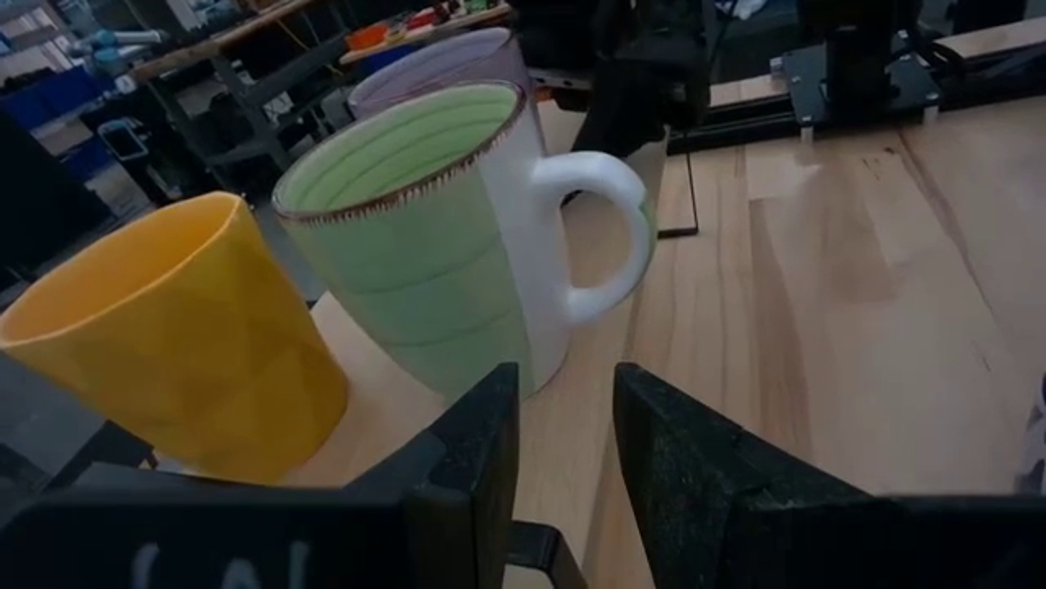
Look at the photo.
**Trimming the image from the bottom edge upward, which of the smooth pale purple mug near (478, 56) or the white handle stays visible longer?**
the smooth pale purple mug

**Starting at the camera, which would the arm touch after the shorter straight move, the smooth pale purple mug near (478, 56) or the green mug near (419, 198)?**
the green mug

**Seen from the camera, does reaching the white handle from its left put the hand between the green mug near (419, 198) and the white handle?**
yes

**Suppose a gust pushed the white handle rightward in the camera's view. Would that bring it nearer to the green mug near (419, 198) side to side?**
no

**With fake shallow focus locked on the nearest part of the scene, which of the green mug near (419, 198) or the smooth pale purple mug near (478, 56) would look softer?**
the smooth pale purple mug

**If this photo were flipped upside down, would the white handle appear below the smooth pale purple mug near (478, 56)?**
no

